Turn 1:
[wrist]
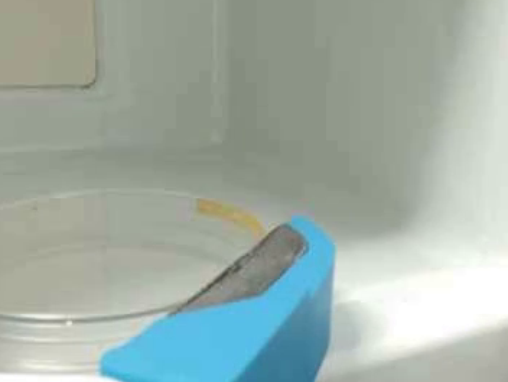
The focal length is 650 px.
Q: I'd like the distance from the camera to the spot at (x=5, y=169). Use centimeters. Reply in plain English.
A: It's roughly 34.2 cm from the lens.
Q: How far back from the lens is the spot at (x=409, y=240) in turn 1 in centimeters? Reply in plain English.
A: Estimated at 25.2 cm.
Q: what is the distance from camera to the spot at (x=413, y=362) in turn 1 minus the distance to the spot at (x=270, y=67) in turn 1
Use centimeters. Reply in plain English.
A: Just about -17.4 cm.
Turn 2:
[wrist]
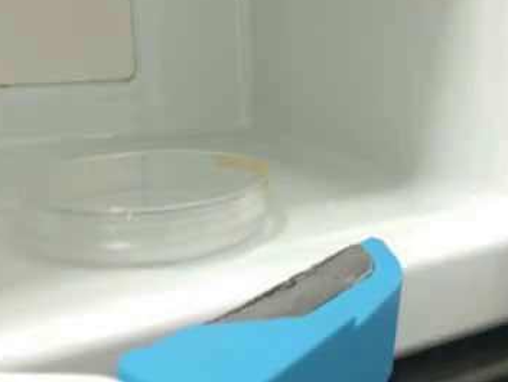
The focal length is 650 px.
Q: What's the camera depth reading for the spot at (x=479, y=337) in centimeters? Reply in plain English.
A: Approximately 23.9 cm.
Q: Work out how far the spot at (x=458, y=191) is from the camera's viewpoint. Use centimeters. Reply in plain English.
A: 27.6 cm or so.
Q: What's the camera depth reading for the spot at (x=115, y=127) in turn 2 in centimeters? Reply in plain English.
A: Somewhere near 41.2 cm.
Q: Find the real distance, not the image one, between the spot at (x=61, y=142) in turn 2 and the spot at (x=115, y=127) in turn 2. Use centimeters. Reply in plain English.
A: Around 3.3 cm, point to point.
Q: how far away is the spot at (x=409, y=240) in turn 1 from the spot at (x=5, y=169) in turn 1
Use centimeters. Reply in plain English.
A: 21.0 cm or so.
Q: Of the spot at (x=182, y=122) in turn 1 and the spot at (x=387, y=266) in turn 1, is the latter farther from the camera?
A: no
